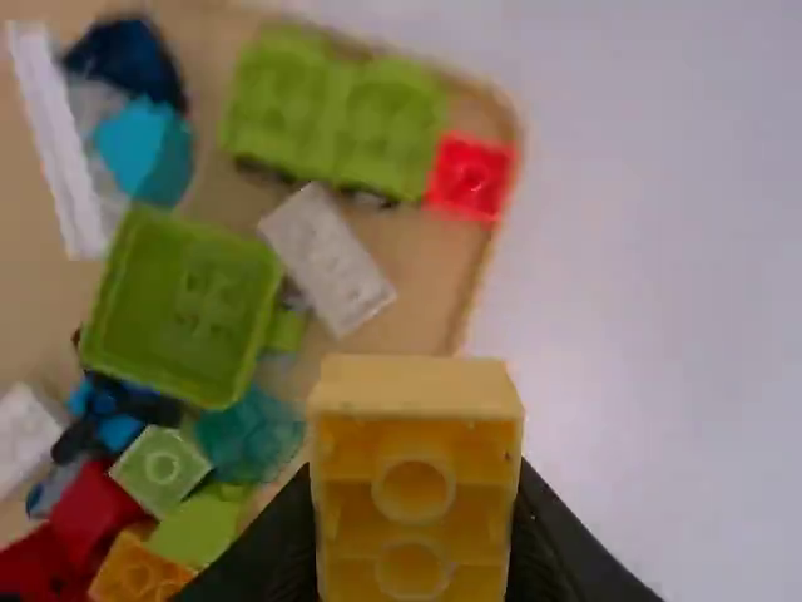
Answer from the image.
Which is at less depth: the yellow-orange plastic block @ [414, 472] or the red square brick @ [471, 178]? yellow-orange plastic block
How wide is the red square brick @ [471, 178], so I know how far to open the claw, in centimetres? 3.3
